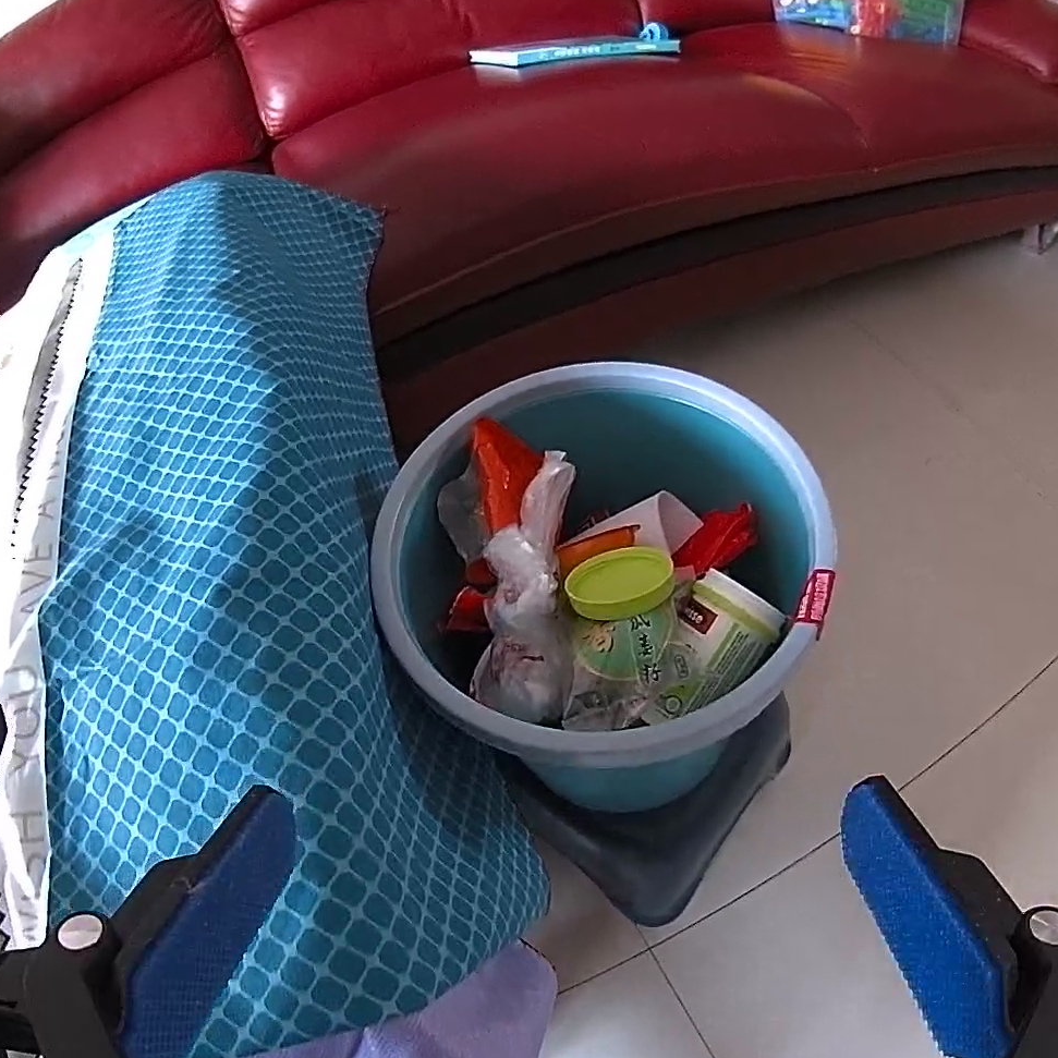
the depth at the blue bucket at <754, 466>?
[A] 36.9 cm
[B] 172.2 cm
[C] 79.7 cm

[A] 36.9 cm

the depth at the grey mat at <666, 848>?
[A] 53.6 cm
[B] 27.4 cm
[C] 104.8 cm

[A] 53.6 cm

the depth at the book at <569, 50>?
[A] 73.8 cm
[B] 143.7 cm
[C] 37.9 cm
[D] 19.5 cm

[A] 73.8 cm

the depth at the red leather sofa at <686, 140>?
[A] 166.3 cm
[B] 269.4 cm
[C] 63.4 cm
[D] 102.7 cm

[C] 63.4 cm

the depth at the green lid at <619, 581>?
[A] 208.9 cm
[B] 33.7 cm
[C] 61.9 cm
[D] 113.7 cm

[B] 33.7 cm

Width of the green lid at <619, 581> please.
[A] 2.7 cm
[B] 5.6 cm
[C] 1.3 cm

[B] 5.6 cm

